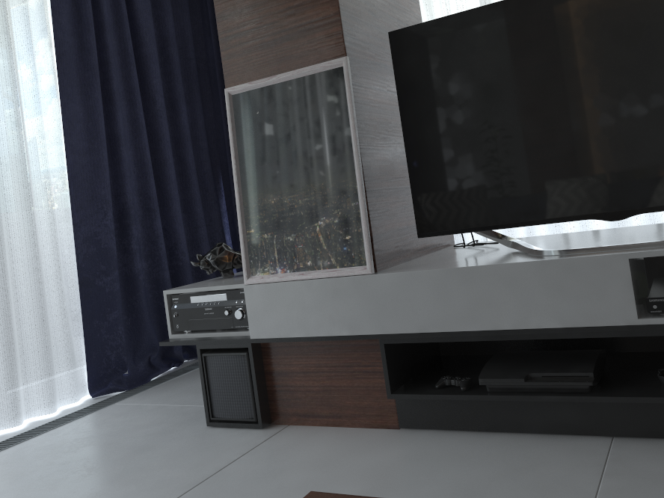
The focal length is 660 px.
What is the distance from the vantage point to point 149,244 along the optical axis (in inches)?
140

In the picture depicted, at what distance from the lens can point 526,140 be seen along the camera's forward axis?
6.58 ft

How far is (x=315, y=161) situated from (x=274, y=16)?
53 cm

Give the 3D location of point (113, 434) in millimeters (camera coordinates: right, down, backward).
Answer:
(-823, 695, -2557)

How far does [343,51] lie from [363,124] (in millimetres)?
245

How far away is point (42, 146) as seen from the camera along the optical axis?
9.95 feet

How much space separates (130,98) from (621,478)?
9.55ft

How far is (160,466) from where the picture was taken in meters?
2.14

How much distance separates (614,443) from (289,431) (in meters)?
1.02

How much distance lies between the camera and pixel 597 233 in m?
2.41

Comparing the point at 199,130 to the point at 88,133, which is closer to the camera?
the point at 88,133

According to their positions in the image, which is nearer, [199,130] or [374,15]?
[374,15]

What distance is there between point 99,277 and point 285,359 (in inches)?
53.2

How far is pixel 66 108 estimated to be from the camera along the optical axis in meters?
3.15

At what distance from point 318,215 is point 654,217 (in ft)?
5.86

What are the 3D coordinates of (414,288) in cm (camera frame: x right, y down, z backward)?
(25, 12, -202)

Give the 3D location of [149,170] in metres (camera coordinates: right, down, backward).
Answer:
(-0.98, -0.42, -3.54)

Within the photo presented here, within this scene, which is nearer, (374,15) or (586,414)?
(586,414)

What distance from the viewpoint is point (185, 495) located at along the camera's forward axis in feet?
6.19

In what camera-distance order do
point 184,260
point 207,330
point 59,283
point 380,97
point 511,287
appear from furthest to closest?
point 184,260, point 59,283, point 207,330, point 380,97, point 511,287

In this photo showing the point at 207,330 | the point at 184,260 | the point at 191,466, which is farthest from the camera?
the point at 184,260

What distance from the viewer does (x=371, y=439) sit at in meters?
2.11

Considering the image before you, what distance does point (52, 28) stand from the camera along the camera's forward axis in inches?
124
